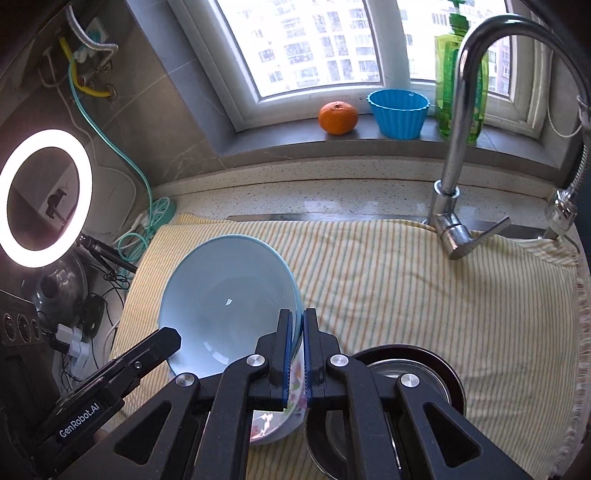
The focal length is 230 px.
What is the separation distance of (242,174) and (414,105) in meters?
0.40

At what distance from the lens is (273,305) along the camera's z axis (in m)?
0.15

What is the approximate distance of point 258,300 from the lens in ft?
0.50

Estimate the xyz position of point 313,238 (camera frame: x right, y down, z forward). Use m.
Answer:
(0.025, -0.028, 0.345)

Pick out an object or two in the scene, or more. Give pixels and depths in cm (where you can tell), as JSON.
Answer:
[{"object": "floral plate", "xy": [273, 421], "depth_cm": 18.4}, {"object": "ring light", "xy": [46, 197]}, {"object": "dark round pot", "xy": [438, 389]}, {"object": "chrome faucet", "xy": [454, 184], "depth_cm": 21.8}, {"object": "green soap bottle", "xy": [449, 81]}, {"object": "yellow striped cloth", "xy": [406, 277], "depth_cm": 27.0}]

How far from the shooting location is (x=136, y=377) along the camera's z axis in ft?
0.33

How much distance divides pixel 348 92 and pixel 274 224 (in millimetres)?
328

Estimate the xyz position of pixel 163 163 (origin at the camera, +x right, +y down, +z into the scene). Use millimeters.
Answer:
(-368, -256, 512)

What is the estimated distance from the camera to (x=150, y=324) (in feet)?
1.15

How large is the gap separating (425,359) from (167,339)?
0.21 meters

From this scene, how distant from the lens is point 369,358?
0.581 feet

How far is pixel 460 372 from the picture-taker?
19.0cm

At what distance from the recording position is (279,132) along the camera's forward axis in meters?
0.45

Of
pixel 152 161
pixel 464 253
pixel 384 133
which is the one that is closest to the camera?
pixel 464 253

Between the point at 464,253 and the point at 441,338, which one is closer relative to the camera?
the point at 441,338

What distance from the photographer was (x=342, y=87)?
0.39 meters

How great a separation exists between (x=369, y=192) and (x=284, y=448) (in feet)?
1.42

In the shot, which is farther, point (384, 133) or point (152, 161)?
point (152, 161)
